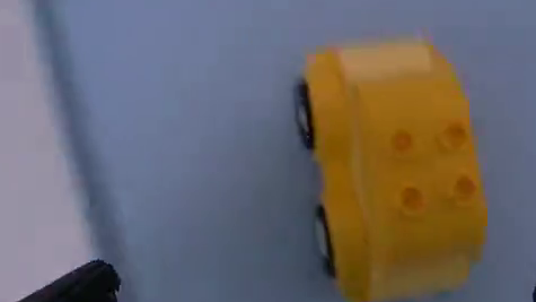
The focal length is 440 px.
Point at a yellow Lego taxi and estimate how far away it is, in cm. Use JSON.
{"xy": [384, 120], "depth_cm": 12.7}
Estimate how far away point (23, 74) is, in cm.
16.6
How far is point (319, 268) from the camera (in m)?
0.176
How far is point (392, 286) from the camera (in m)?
0.139
